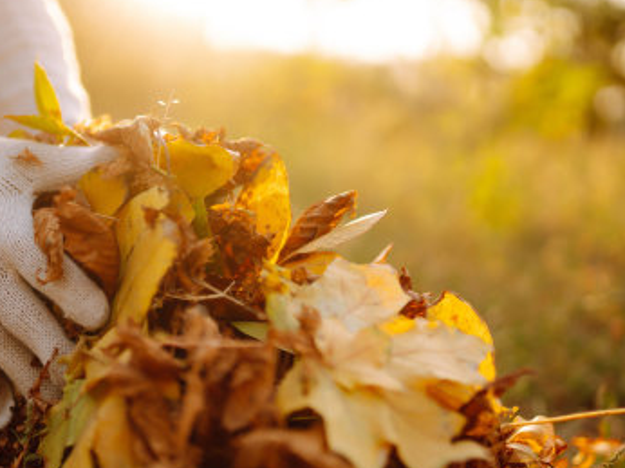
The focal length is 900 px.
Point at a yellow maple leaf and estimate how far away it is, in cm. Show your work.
Location: (378, 423)
Edges: (279, 387), (486, 458)
Size in pixels = sqrt((486 - 279)^2 + (458 - 387)^2) = 219 px
True size ≈ 11.6 cm
Depth = focal length * true size / size in pixels = 900 * 11.6 / 219 = 47.7 cm
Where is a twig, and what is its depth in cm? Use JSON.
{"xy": [607, 414], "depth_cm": 58.4}
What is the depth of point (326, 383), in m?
0.482
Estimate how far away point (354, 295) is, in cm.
54.9
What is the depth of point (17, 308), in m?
0.630
